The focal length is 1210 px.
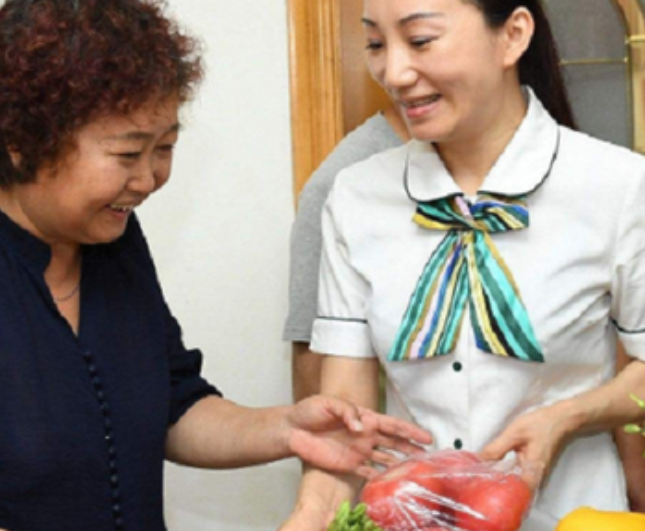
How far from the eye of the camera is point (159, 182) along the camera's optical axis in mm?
1526

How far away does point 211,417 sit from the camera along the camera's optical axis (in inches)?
69.0

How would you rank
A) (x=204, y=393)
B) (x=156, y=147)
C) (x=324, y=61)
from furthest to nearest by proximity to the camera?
(x=324, y=61)
(x=204, y=393)
(x=156, y=147)

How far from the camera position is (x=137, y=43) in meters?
1.45

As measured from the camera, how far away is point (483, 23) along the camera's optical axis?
5.27 ft

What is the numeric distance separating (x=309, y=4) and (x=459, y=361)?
42.8 inches

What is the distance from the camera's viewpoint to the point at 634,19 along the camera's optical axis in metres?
2.65

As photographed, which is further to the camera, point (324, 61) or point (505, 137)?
point (324, 61)

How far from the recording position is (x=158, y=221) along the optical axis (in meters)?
2.49

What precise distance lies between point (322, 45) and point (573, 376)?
108cm

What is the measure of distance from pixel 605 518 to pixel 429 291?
1.89 feet

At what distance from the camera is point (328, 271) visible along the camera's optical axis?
177cm

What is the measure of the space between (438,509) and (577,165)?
2.05ft

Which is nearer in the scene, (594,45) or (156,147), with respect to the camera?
(156,147)

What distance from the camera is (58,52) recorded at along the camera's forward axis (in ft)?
4.63

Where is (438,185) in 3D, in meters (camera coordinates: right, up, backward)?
(0.16, 0.11, -1.66)

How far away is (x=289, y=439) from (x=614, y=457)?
18.5 inches

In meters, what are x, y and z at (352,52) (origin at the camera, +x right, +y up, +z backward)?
(0.06, 0.46, -2.61)

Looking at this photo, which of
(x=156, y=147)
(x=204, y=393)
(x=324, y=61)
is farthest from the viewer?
(x=324, y=61)

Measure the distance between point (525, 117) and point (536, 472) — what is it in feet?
1.75

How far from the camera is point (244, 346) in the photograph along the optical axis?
252 centimetres

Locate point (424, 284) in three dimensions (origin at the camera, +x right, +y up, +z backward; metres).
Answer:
(0.14, -0.03, -1.65)

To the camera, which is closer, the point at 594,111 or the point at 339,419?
the point at 339,419
